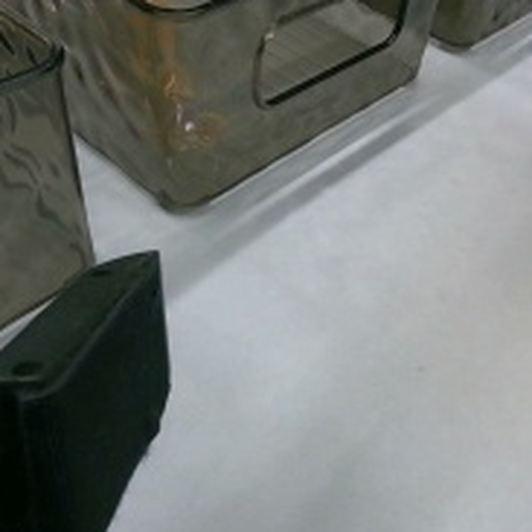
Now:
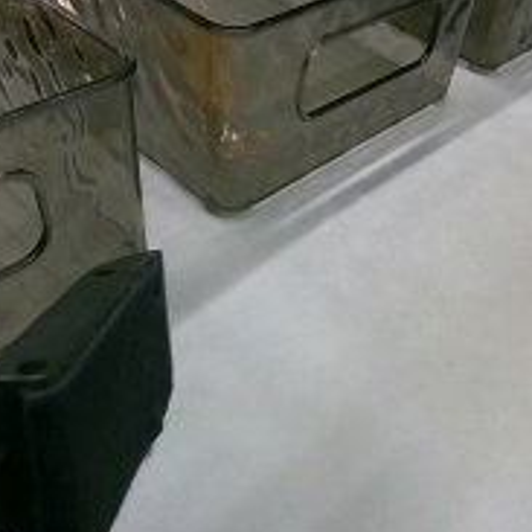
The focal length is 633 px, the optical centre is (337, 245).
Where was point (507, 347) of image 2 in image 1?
[480, 348]
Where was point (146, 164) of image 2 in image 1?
[96, 158]
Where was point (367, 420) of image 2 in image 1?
[332, 433]
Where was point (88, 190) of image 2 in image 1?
[18, 194]
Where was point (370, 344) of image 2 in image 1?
[335, 349]
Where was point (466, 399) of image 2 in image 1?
[437, 407]
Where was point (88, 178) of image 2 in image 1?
[17, 182]
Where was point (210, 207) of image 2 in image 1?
[165, 204]
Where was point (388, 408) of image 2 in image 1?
[354, 419]
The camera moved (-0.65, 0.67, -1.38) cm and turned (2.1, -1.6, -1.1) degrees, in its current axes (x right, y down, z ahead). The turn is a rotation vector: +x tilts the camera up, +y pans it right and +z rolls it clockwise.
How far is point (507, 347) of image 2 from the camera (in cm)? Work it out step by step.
Same point in image 1: (480, 348)
Lens distortion: small
With the camera's turn undone = (480, 348) rotated by (-2.1, 1.6, 1.1) degrees = (497, 376)
Shift in y = 376 - 347 = 29 px
Pixels from centre = 376 - 245 = 131 px
Depth = (focal length × move down - pixels from centre × move ahead) / shift = (633 × 0.67 - 131 × (-1.38)) / 29 = (424.11 - (-180.78)) / 29 = 604.89 / 29 = 20.9 cm
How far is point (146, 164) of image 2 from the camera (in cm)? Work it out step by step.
Same point in image 1: (96, 158)
Lens distortion: small
With the camera's turn undone = (96, 158) rotated by (-2.1, 1.6, 1.1) degrees = (119, 178)
Shift in x = 119 - 146 = -27 px
Pixels from centre = 119 - 337 = -218 px
Depth = (focal length × move right - pixels from centre × move ahead) / shift = (633 × (-0.65) - (-218) × (-1.38)) / (-27) = (-411.45 - 300.84) / (-27) = -712.29 / (-27) = 26.4 cm
